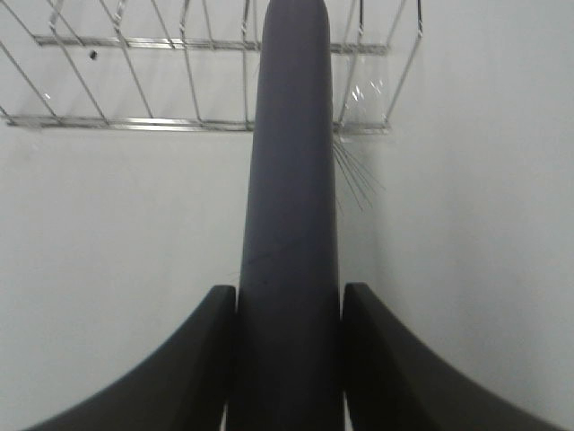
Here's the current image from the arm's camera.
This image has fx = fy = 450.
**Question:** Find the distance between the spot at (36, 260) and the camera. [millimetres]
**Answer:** 312 mm

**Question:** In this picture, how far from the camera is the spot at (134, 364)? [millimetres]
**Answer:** 289 mm

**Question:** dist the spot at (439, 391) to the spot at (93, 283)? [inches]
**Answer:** 11 in

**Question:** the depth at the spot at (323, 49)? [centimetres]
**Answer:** 15 cm

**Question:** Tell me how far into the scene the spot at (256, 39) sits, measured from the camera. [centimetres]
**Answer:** 39 cm

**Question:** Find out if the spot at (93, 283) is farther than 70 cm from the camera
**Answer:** no

